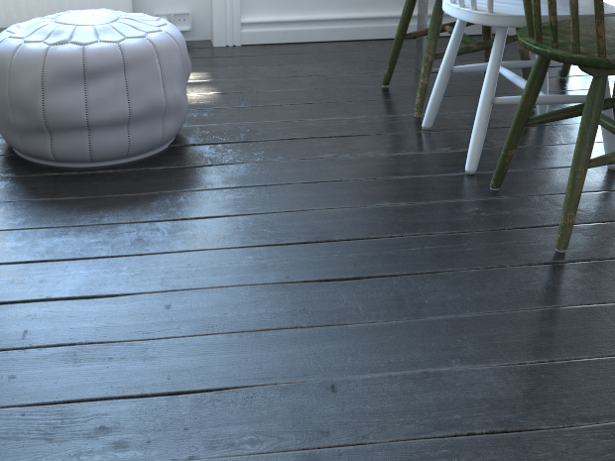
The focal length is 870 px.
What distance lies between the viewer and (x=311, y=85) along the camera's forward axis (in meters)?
3.22

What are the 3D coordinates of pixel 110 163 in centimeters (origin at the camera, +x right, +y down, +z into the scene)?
(-57, -19, 248)

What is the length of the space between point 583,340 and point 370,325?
15.5 inches

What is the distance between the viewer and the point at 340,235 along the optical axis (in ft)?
6.89

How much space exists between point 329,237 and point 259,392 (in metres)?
0.61

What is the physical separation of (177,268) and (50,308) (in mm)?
296

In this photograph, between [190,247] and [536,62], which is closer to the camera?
[190,247]

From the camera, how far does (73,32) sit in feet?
7.85

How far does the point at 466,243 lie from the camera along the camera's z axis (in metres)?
2.08

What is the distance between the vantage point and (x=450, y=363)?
64.8 inches

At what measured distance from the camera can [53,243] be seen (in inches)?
80.1

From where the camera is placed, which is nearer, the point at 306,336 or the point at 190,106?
the point at 306,336

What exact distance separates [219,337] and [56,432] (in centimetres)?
37

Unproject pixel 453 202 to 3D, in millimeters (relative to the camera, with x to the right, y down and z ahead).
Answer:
(372, -74, 2280)

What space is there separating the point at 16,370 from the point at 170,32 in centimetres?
126

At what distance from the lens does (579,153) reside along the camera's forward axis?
1.98m

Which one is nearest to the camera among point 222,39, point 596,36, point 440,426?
point 440,426

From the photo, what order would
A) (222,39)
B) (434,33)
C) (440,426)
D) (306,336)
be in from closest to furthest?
(440,426) → (306,336) → (434,33) → (222,39)

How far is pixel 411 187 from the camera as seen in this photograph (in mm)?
2362

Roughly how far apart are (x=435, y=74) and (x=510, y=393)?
2.00 metres

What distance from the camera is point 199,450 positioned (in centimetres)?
141

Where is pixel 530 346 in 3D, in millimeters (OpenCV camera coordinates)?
(408, 209, 1700)

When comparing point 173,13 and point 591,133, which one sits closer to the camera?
point 591,133
